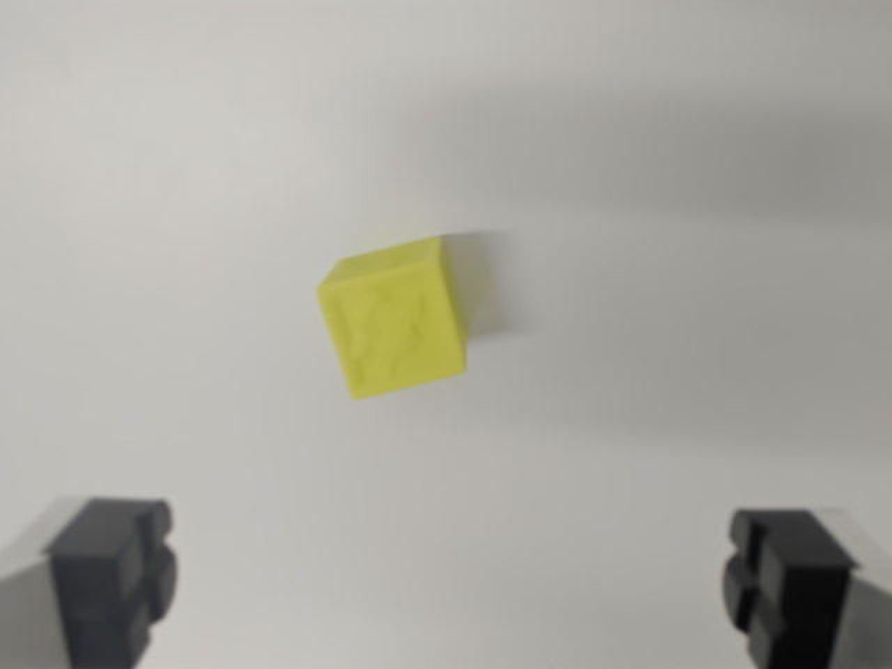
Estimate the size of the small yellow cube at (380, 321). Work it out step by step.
Physical size ≈ 5.6 cm
Edges: (330, 334), (456, 303)
Size in the image = √((456 - 330)² + (334 - 303)²) = 130 px
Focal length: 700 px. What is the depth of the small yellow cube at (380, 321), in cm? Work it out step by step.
Depth = focal length · physical size / size in the image = 700 · 5.6 / 130 = 30.2 cm
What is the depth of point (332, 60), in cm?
32.6
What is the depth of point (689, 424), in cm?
37.1
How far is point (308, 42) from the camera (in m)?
0.325
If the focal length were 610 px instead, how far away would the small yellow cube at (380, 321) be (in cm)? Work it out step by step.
Depth = focal length · physical size / size in the image = 610 · 5.6 / 130 = 26.3 cm
